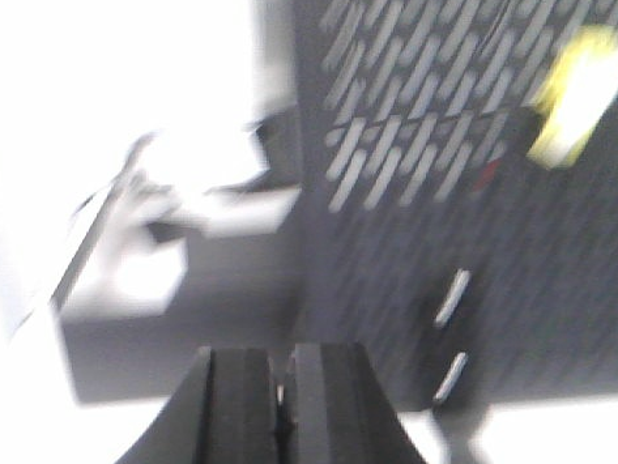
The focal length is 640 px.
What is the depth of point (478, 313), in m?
0.316
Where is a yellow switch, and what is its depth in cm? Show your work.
Location: (580, 92)
Opposite edges: (547, 75), (605, 111)
Size in pixels = √((605 - 547)² + (111 - 75)²) = 68 px
Actual size ≈ 3.1 cm
Depth = focal length × actual size / size in pixels = 640 × 3.1 / 68 = 29.2 cm
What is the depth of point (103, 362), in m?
0.349
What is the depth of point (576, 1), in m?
0.265
